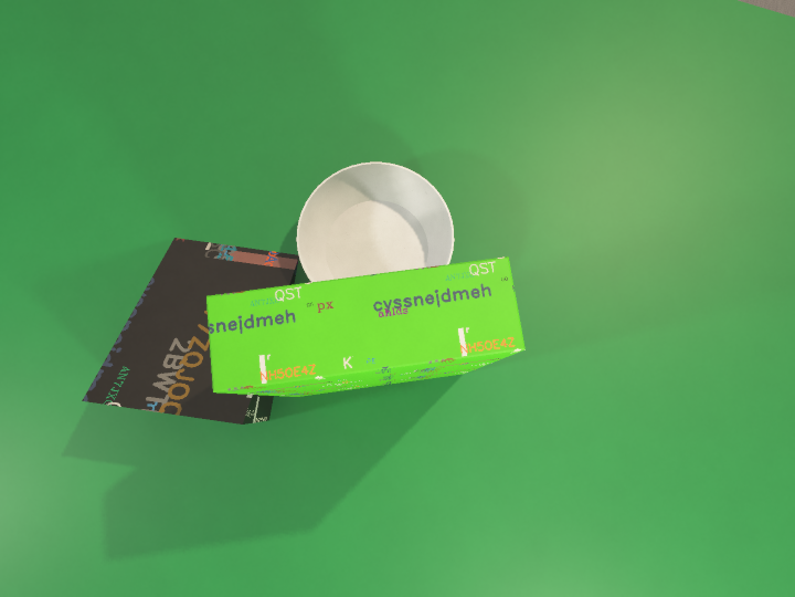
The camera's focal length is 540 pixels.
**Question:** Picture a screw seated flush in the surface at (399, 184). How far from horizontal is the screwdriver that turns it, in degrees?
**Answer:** 25

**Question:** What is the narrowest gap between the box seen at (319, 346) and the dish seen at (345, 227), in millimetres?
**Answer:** 10

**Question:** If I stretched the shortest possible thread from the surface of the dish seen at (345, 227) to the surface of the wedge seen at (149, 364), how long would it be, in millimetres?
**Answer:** 17

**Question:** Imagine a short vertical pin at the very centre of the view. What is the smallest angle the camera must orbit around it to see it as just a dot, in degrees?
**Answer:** 11

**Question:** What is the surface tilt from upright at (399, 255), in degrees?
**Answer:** 90

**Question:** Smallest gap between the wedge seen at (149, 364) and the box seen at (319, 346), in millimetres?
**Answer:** 7

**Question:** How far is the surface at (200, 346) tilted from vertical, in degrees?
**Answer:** 60

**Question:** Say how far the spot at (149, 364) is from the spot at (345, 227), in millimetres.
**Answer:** 187

